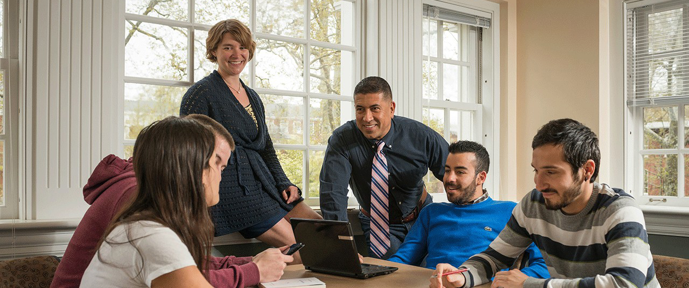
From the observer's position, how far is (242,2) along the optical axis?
3451 mm

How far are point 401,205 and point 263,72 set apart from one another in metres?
1.14

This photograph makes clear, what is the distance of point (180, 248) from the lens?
1236mm

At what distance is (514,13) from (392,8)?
120cm

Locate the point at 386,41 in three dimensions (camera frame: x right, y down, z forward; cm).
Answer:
(27, -67, 389)

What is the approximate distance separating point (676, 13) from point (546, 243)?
2765mm

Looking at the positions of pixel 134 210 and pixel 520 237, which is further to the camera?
pixel 520 237

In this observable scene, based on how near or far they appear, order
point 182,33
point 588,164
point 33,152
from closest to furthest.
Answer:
1. point 588,164
2. point 33,152
3. point 182,33

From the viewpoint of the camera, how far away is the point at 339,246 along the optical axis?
1.92m

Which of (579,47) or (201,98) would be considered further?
(579,47)

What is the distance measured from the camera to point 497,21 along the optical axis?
4559mm

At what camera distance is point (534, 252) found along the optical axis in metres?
2.04

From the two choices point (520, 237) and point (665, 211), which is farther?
point (665, 211)

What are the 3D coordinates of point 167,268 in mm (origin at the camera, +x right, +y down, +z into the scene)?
(-359, 251, 1206)

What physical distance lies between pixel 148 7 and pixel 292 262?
1.54m

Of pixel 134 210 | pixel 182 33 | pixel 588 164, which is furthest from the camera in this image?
pixel 182 33

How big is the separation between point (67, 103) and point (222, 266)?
1.28m

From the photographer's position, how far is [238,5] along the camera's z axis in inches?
135

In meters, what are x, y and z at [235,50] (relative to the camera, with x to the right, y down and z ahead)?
(-0.53, -0.45, 2.88)

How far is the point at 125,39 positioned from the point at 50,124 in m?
0.59

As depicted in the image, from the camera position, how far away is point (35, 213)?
2709 millimetres

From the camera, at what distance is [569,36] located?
13.8 ft

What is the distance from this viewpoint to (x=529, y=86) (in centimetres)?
448
